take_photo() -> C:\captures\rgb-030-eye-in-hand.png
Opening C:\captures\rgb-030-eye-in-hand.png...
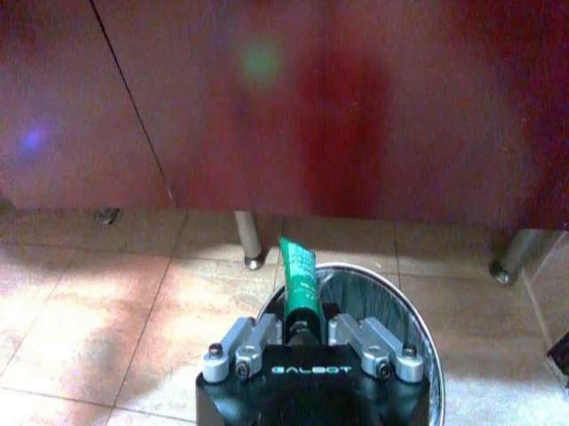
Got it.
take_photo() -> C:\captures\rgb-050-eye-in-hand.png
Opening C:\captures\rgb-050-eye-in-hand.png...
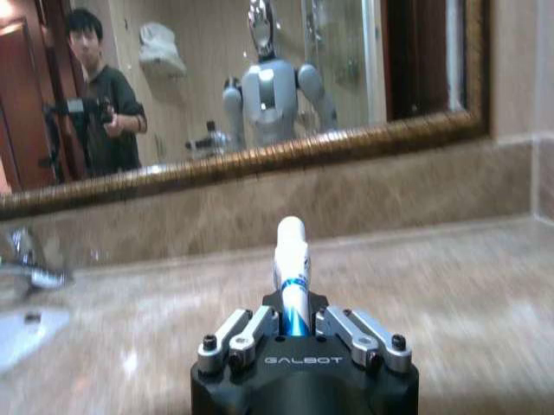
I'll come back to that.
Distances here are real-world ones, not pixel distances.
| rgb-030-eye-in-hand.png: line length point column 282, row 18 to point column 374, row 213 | 29.2cm. |
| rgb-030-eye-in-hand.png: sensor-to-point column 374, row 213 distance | 52.2cm. |
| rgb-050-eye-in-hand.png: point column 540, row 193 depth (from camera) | 55.8cm. |
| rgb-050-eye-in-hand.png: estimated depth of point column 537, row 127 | 57.8cm. |
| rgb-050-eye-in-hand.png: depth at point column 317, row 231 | 64.0cm. |
